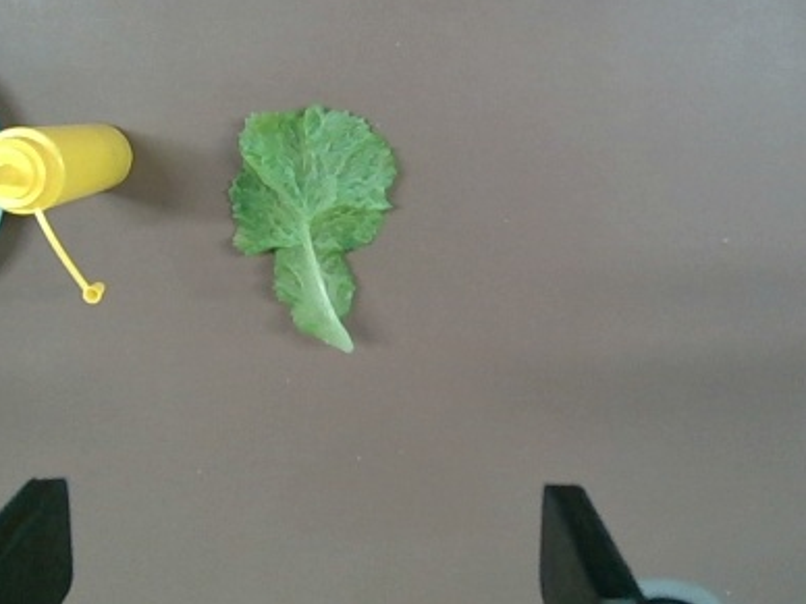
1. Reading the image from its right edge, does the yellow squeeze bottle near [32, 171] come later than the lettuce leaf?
Yes.
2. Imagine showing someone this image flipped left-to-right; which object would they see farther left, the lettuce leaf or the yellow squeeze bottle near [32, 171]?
The lettuce leaf.
